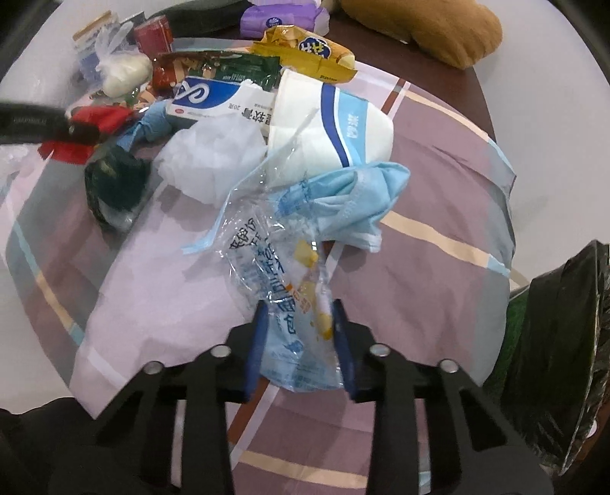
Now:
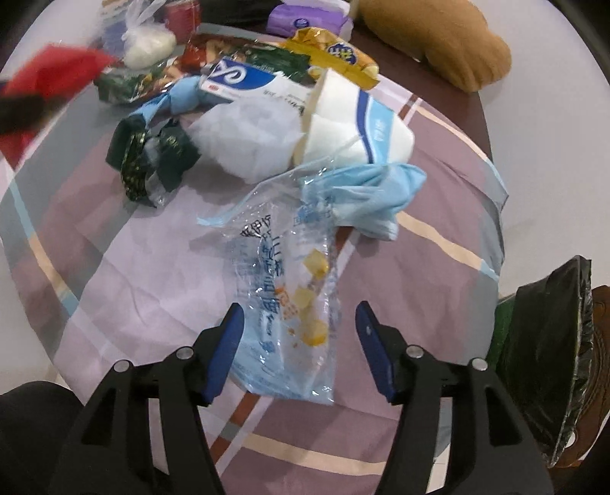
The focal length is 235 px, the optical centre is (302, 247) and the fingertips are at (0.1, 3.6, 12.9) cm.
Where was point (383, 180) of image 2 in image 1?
[354, 189]
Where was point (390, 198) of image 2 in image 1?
[364, 208]
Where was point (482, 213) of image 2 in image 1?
[486, 202]
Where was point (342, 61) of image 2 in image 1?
[315, 55]
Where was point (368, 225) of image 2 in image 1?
[347, 238]
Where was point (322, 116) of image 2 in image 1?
[280, 125]
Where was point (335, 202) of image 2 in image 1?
[309, 217]
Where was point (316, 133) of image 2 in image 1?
[276, 145]
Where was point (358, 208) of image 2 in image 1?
[331, 221]
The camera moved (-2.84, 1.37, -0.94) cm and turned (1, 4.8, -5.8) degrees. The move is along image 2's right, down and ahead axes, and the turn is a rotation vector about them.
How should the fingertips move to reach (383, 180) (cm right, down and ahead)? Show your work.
Same point in image 1: (354, 189)
Lens distortion: too large to triangulate
Estimated depth ≈ 13.4 cm
Right of the camera ≈ 5.0 cm
Down from the camera ≈ -4.1 cm
From the fingertips = (right, down, depth) - fingertips = (5.0, -4.1, 13.4) - (0.1, 3.6, 12.9) = (4.9, -7.7, 0.5) cm
Would the fingertips close on that exact spot? no
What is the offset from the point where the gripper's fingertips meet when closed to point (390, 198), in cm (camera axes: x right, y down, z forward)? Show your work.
Same point in image 1: (364, 208)
Lens distortion: too large to triangulate
Estimated depth ≈ 13.5 cm
Right of the camera ≈ 5.4 cm
Down from the camera ≈ -3.0 cm
From the fingertips = (right, down, depth) - fingertips = (5.4, -3.0, 13.5) - (0.1, 3.6, 12.9) = (5.3, -6.6, 0.6) cm
Would the fingertips close on that exact spot? no
